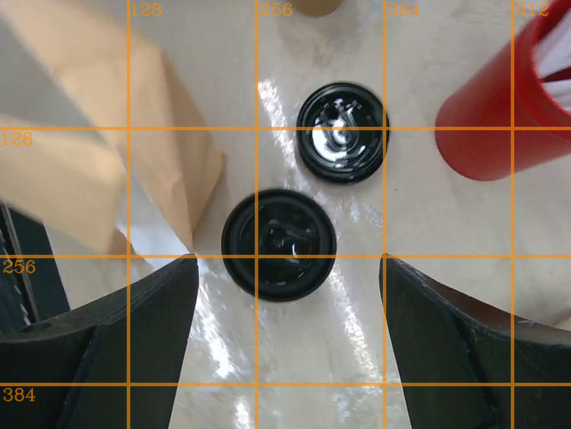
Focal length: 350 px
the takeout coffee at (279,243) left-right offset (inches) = left: 0.4
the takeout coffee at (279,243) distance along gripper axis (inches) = 2.8
